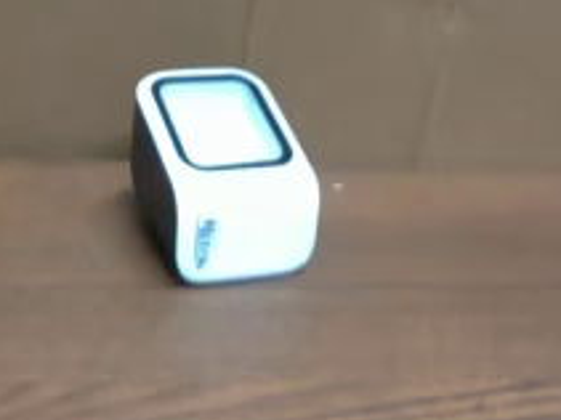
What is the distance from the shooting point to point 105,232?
21.50 inches

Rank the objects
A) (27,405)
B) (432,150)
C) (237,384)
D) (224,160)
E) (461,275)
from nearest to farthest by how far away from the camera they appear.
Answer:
(27,405) < (237,384) < (224,160) < (461,275) < (432,150)

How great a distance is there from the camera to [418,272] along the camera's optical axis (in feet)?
1.86

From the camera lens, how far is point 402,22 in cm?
65.8

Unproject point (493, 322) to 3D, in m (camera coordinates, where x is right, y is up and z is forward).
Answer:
(0.116, -0.065, 0.529)

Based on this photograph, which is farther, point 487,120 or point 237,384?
point 487,120

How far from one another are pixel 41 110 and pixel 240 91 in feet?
0.54

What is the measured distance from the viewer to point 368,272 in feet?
1.83

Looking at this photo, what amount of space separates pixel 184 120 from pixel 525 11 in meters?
0.29

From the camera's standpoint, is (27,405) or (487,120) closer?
(27,405)

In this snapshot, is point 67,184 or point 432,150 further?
point 432,150

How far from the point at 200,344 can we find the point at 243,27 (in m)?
0.26

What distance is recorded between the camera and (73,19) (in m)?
0.60

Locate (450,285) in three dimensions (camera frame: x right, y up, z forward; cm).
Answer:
(9.8, -4.7, 55.7)

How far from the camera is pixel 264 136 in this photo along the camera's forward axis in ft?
1.75

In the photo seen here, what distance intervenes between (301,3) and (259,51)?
0.142ft

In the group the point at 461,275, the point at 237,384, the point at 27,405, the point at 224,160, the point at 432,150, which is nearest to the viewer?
the point at 27,405

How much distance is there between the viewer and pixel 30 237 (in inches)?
20.64

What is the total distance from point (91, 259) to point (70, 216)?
2.12 inches

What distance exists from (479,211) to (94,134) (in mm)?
281

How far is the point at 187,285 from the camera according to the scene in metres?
0.51

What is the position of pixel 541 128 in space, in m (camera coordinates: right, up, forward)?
(0.192, 0.061, 0.731)

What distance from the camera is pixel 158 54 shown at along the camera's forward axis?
0.62m
